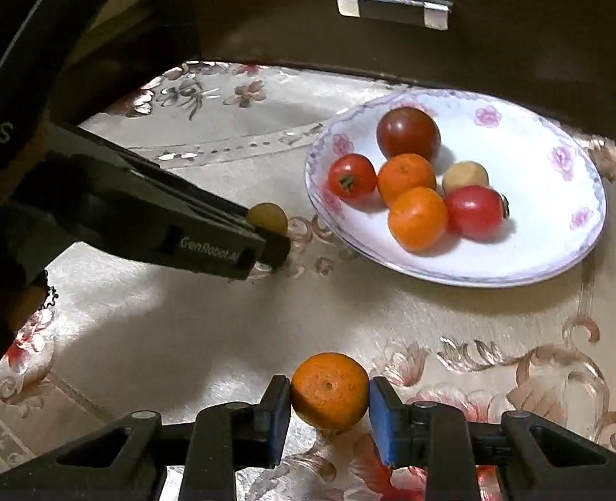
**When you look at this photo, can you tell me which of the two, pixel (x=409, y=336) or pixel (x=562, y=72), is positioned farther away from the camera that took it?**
My answer is pixel (x=562, y=72).

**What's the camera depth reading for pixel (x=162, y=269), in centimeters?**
That's 25.0 cm.

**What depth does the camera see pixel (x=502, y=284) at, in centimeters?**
Approximately 17.1 cm.

